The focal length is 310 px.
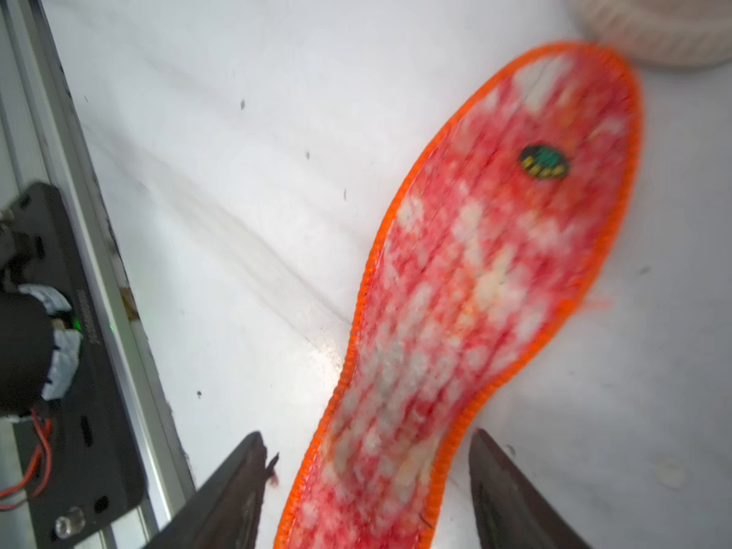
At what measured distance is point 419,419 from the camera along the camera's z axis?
11.4cm

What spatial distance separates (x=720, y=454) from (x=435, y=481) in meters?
0.089

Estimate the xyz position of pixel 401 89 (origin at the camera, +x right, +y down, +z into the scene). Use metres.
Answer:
(0.016, -0.078, 0.139)

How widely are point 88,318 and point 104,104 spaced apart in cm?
12.9

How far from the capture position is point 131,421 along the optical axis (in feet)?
0.515

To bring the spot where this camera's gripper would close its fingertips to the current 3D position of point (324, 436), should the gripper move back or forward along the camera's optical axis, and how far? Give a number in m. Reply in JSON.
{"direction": "forward", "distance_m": 0.030}

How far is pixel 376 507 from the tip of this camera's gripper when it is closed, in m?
0.037

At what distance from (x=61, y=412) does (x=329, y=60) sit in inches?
8.73

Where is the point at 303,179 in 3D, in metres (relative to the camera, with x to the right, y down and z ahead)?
(-0.030, -0.043, 0.148)

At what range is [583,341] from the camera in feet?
0.360

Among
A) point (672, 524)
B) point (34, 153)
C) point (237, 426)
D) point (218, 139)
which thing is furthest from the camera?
point (34, 153)

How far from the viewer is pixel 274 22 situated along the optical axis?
16.6 centimetres

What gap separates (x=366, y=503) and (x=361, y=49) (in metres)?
0.184

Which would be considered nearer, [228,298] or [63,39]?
[228,298]

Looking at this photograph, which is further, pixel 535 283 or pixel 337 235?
pixel 337 235

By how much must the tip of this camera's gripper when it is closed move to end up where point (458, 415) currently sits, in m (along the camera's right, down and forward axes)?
(0.033, -0.002, 0.018)

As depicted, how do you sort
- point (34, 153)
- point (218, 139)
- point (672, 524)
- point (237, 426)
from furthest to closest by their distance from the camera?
point (34, 153)
point (218, 139)
point (237, 426)
point (672, 524)

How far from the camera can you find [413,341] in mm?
117

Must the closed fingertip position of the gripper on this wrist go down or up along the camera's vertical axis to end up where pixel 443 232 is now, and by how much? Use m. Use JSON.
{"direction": "up", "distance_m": 0.065}

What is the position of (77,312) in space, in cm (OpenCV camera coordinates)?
(-15.8, 2.0, 16.7)

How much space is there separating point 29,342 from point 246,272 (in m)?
0.109

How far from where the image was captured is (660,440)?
10.1 centimetres

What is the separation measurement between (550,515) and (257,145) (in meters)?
0.172

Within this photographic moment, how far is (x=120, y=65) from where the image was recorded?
198mm

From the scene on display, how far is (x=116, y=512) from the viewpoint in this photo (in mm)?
145

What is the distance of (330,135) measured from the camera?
0.147 metres

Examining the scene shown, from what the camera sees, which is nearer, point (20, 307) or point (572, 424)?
point (572, 424)
